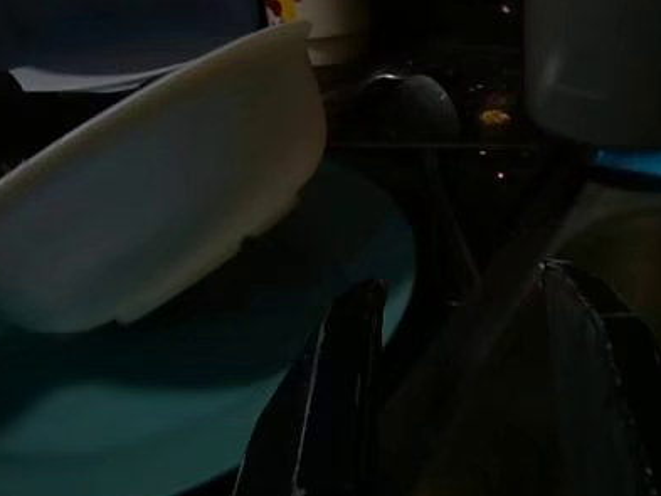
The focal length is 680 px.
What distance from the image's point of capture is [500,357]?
0.904 feet

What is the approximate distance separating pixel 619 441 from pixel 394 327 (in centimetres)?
17.3

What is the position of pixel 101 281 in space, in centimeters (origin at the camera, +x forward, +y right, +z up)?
(21.0, -6.7, -0.9)

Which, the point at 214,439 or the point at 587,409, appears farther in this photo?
the point at 214,439

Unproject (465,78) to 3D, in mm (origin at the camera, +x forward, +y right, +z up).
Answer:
(500, 102, 129)

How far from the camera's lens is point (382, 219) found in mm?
289

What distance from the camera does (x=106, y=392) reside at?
248mm

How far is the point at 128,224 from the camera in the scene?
0.197m

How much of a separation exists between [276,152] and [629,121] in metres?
0.215

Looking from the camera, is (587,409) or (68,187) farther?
(68,187)

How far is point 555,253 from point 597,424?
26.9 centimetres

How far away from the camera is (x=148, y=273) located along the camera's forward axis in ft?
0.704

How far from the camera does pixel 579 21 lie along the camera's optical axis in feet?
1.079

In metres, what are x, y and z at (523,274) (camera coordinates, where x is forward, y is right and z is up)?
(0.312, 0.090, -0.013)

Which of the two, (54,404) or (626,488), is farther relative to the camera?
(54,404)

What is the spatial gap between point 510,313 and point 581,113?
132 millimetres

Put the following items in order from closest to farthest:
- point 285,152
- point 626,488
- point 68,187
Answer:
1. point 626,488
2. point 68,187
3. point 285,152

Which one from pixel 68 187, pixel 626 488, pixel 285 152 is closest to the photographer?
pixel 626 488

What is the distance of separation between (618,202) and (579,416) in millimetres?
300

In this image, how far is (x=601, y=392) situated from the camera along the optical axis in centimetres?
8.0

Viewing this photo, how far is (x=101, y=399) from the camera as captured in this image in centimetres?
24.5

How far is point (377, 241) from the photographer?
28.0cm

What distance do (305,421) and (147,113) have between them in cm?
12.5
